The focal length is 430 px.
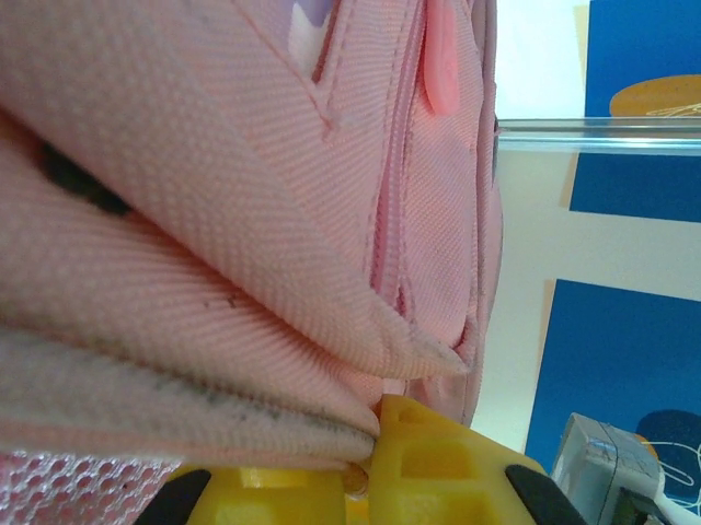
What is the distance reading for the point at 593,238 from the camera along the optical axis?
0.656 m

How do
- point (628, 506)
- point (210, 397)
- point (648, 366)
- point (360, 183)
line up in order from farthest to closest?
point (648, 366) > point (628, 506) > point (360, 183) > point (210, 397)

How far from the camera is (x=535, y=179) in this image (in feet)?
2.321

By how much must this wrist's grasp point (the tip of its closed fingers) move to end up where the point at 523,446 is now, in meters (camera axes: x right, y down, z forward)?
(0.260, 0.246, 0.556)

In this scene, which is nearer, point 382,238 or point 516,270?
point 382,238

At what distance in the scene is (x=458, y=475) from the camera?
6.6 centimetres

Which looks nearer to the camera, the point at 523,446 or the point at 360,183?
the point at 360,183

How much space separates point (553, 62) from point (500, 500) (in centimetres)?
60.7

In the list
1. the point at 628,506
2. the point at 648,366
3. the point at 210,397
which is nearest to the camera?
the point at 210,397

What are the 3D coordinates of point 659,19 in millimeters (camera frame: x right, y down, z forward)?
(316, -249, 437)

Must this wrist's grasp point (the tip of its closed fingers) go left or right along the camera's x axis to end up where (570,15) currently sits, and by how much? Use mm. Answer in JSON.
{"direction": "right", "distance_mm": 233}

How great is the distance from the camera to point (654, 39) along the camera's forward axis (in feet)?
1.526

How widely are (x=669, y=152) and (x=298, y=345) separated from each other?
0.757 meters

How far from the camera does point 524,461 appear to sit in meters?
0.065

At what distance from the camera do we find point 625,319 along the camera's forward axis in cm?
61.9

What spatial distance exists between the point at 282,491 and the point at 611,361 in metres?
0.690

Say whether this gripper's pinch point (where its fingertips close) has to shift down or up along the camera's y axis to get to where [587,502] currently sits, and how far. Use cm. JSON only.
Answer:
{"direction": "down", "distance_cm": 4.2}

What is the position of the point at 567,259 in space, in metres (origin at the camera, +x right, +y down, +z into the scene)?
(0.337, -0.003, 0.666)

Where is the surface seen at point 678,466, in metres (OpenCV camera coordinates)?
(0.435, 0.272, 0.567)

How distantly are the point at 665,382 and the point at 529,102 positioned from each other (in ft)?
1.445

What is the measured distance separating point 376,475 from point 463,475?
0.044 ft

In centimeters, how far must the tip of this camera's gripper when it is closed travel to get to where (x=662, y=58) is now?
59.9

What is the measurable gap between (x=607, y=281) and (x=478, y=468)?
680 mm

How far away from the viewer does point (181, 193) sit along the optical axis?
4.3 centimetres

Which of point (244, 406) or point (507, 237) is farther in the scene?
point (507, 237)

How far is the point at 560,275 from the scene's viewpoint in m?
0.667

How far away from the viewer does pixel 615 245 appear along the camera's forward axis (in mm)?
641
